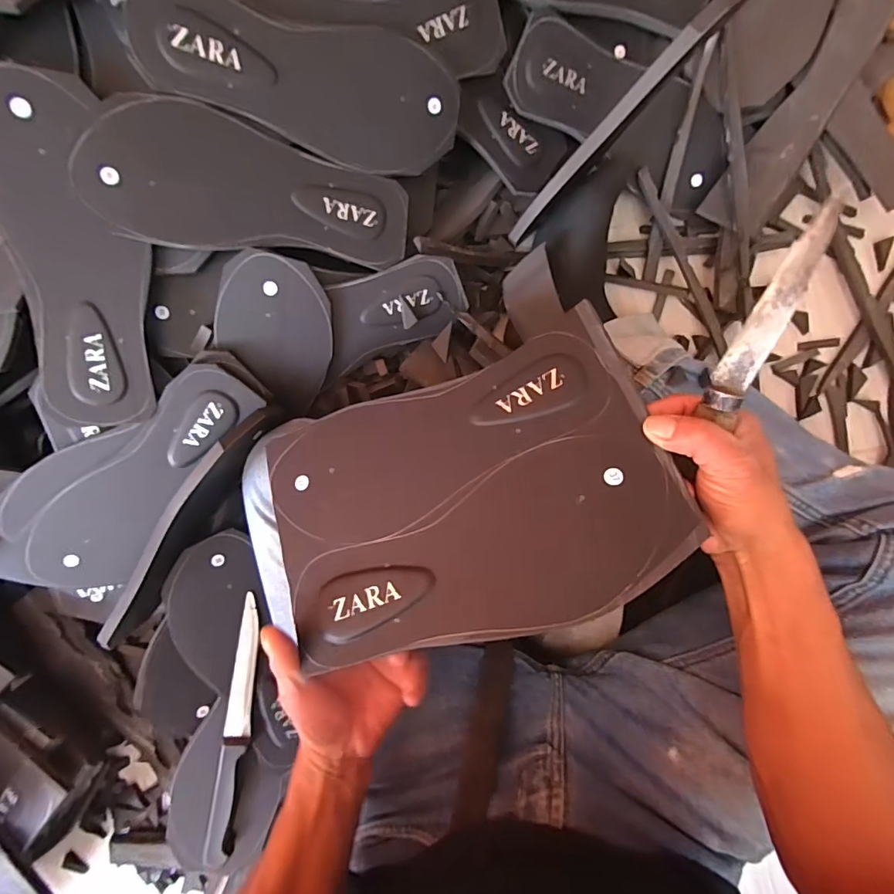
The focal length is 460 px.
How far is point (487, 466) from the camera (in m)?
0.30
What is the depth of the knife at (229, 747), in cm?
45.2
